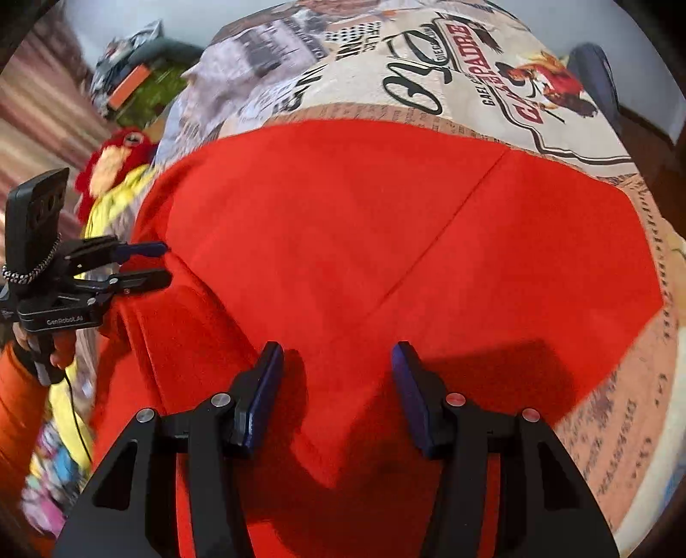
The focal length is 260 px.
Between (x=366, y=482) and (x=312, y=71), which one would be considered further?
(x=312, y=71)

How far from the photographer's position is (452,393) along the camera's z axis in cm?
7.5

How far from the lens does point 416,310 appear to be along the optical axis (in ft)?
0.379

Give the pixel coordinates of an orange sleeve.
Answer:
(17, 399)

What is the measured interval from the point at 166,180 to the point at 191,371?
0.265m

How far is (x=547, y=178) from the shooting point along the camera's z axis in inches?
4.18

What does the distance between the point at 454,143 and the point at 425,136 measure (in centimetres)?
1.8

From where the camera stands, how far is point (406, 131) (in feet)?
0.455

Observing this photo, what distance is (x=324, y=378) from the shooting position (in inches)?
4.58

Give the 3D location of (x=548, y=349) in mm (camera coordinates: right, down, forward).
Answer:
(97, 30, 89)

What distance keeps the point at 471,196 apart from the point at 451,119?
0.109m

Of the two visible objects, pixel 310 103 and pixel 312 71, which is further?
pixel 312 71

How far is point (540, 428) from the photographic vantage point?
0.053 meters

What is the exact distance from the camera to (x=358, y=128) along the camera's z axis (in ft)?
0.490

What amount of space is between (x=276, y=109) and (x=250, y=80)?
0.199 m

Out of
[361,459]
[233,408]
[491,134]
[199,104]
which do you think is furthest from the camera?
[199,104]

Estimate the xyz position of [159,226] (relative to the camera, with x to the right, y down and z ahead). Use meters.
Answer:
(-0.210, -0.069, 0.259)

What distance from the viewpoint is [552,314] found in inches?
3.61

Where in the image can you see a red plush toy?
[112, 159]
